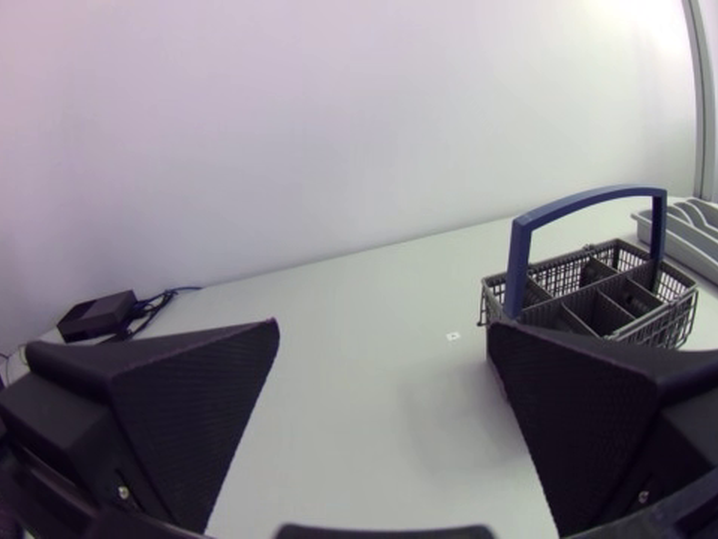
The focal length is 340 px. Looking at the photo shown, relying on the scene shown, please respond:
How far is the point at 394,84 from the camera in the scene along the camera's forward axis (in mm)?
658

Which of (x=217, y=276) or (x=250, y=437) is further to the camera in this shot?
(x=217, y=276)

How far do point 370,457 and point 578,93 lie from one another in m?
0.97

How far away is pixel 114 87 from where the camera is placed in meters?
0.56

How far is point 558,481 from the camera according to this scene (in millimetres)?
64

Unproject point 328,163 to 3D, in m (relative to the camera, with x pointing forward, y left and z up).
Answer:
(0.716, 0.069, 0.230)

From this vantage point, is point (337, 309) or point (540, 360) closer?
point (540, 360)

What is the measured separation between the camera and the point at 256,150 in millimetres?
682

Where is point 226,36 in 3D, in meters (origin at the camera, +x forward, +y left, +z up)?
(0.565, 0.298, 0.491)

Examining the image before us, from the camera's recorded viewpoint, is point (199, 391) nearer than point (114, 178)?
Yes

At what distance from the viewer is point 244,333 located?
0.09 metres

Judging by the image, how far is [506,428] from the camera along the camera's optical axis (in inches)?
11.84

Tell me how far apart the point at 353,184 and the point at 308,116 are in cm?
18.4

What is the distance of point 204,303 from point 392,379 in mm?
495

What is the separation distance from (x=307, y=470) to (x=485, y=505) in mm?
180

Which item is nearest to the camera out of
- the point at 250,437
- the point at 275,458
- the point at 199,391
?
the point at 199,391

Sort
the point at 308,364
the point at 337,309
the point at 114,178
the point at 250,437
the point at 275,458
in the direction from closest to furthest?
the point at 275,458 < the point at 250,437 < the point at 308,364 < the point at 337,309 < the point at 114,178

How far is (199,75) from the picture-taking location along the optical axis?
593mm

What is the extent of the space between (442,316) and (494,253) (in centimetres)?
22.9

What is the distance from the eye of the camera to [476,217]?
812 millimetres

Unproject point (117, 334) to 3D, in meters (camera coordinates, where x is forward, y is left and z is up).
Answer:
(0.625, 0.555, -0.159)

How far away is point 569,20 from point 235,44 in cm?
86.5

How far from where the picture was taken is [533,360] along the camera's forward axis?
0.08 m
